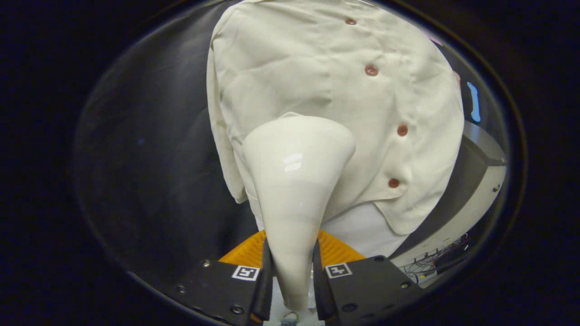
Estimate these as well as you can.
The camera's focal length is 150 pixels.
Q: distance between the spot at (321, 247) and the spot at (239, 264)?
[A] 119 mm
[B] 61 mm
[B]
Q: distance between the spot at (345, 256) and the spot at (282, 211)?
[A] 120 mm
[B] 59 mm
[B]
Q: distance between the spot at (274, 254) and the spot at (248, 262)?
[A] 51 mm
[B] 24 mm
[B]
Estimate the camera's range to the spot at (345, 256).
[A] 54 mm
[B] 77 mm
[B]
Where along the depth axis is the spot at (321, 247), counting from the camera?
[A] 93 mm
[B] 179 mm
[A]
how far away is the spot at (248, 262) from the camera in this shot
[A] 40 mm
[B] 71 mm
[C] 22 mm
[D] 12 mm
[B]
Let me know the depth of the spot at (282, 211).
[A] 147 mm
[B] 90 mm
[B]
